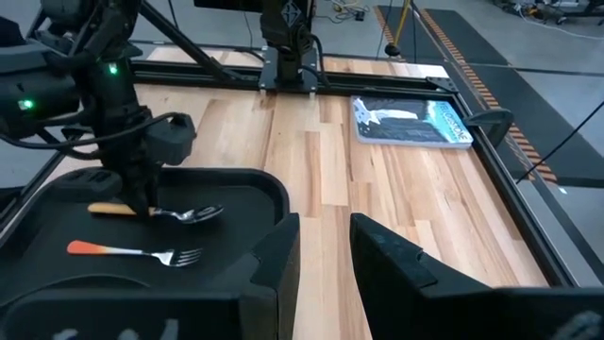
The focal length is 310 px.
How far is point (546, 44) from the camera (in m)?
3.29
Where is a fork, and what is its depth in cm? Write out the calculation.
Pixel: (173, 259)
Opposite edges: (67, 249), (199, 258)
Size in pixels = √((199 − 67)² + (258 − 249)²) = 132 px
True size ≈ 16.4 cm
Depth = focal length × true size ÷ size in pixels = 310 × 16.4 ÷ 132 = 38.5 cm
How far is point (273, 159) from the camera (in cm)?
52.4
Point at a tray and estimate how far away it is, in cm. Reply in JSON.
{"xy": [242, 234], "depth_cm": 41.3}
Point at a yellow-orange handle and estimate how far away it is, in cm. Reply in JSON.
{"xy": [125, 209], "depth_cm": 42.3}
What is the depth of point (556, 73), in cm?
280.0
